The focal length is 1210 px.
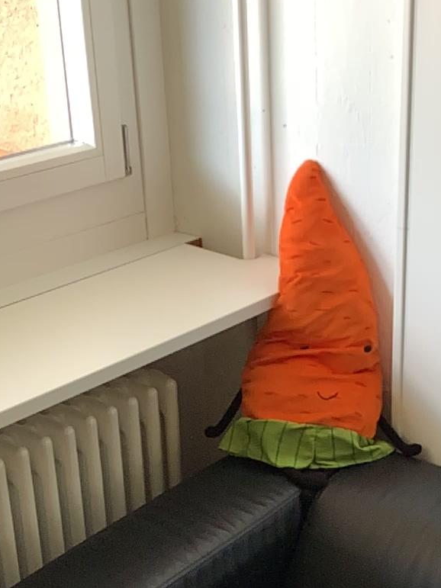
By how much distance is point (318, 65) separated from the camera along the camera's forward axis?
2.00 meters

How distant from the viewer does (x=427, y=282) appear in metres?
1.92

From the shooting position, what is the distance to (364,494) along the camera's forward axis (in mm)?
1876

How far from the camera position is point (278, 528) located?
1.90 meters

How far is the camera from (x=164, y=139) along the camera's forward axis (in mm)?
2308

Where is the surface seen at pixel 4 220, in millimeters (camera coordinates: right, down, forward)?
(-351, -118, 2046)

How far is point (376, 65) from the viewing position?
75.3 inches

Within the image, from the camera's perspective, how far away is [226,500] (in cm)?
201

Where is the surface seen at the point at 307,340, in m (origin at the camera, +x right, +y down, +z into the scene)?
(0.14, 0.08, 2.01)

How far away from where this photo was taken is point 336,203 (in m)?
2.05

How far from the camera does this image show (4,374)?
1.73 meters
